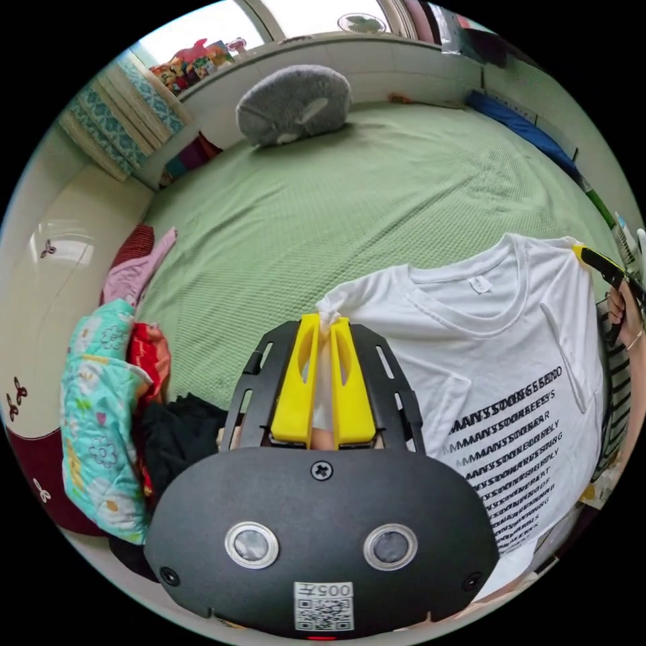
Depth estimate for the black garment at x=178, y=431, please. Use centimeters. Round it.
21 centimeters from the camera.
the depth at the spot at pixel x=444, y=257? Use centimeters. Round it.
Roughly 25 centimeters from the viewpoint.
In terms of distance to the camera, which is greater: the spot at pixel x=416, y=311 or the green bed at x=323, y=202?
Looks like the green bed at x=323, y=202.
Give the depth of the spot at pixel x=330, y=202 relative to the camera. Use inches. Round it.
Depth: 13 inches.
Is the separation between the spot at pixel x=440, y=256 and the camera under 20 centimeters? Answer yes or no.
no
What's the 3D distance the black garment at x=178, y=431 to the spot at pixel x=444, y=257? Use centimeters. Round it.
Around 49 centimeters, point to point.
